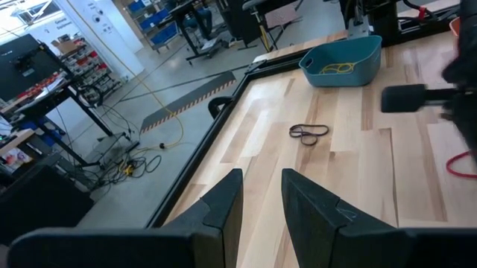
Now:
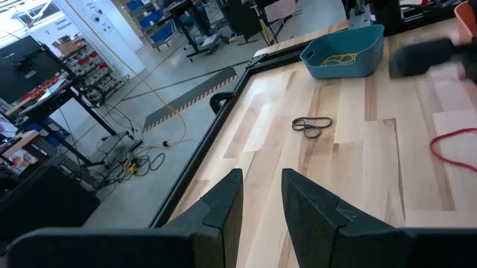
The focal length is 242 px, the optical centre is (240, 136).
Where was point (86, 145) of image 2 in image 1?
[82, 145]
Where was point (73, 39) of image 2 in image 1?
[72, 39]
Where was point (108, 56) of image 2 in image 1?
[107, 56]
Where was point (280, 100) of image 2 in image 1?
[278, 107]
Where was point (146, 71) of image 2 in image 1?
[145, 72]
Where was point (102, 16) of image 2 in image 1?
[103, 16]
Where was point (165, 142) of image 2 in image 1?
[161, 144]
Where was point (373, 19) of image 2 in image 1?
[371, 30]
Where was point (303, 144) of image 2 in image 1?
[300, 151]
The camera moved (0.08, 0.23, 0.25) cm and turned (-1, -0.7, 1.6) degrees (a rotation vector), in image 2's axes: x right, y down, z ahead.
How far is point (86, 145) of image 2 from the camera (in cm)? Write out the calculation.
Same point in image 1: (82, 145)
Lens distortion: small
With the camera's turn undone = (82, 145) rotated by (1, 0.7, -1.6) degrees = (87, 145)
Parallax in x = 87 - 86 = 1 px, too small to triangulate
Depth ~ 359.7 cm
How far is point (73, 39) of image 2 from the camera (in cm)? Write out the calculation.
Same point in image 1: (72, 39)
Lens distortion: small
With the camera's turn undone = (72, 39) rotated by (1, 0.7, -1.6) degrees = (73, 40)
Parallax in y = 40 - 39 = 1 px, too small to triangulate
Depth ~ 491.8 cm
